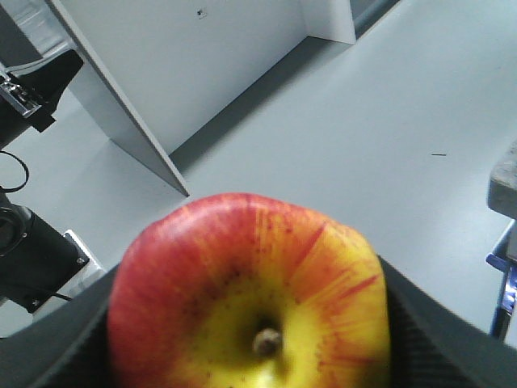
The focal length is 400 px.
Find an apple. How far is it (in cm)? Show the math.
Position in the image: (245, 290)
Opposite edges: (112, 290), (384, 290)
Apparent size = 384 - 112 = 272 px
True size ≈ 6.0 cm
Depth = focal length × true size / apparent size = 400 × 6.0 / 272 = 8.8 cm
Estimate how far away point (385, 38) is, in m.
2.08
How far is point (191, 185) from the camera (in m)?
1.76
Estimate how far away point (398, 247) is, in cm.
127.4
